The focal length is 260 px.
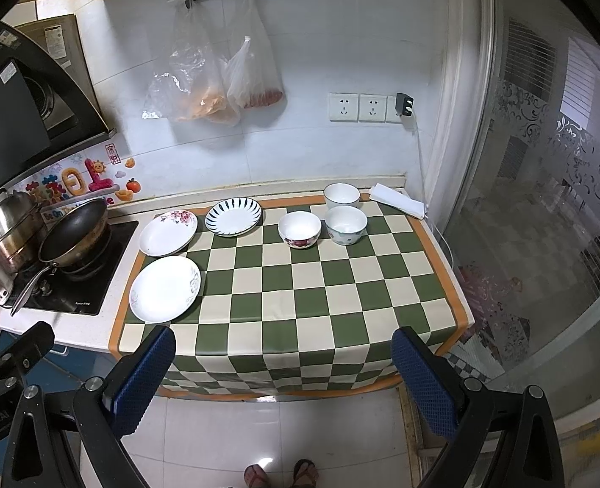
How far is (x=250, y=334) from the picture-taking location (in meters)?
0.530

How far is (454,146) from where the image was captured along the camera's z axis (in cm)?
62.8

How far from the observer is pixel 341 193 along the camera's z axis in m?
0.794

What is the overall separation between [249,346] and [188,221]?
481 mm

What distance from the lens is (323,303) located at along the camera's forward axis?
0.581m

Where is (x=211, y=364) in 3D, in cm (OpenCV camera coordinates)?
(-19.5, 27.0, 51.8)

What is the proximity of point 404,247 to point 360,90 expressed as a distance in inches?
18.33

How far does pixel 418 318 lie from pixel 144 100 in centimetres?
94.5

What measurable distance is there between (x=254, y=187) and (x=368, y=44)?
59.0 centimetres

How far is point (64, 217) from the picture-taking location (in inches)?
26.42

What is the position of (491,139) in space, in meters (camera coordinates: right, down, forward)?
(0.556, -0.303, 0.562)

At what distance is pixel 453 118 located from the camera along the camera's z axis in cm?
57.4

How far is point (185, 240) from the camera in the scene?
2.433 ft

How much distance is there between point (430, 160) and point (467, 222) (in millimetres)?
247

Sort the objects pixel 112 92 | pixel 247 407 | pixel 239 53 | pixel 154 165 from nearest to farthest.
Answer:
pixel 239 53
pixel 112 92
pixel 154 165
pixel 247 407

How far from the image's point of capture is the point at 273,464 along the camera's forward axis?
84.9 centimetres

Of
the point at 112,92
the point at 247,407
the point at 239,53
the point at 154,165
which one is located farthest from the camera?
the point at 247,407

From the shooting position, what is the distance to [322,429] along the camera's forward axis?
96.9 cm

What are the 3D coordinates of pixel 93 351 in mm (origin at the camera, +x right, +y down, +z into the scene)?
(-549, 284, 495)

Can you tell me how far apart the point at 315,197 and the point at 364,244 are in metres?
0.250

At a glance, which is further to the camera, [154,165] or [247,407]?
[247,407]

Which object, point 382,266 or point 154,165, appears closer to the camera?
point 382,266

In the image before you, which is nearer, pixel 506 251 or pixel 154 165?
pixel 506 251
